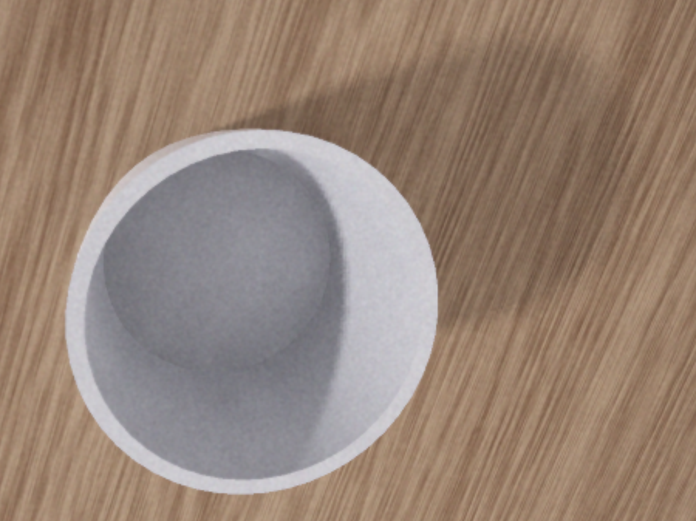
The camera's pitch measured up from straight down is 22°.
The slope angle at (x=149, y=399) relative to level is 86°.
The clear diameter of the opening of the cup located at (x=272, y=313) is 5.6 cm.
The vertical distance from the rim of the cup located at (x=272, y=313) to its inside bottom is 4.4 cm.
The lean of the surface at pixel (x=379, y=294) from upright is 4°.
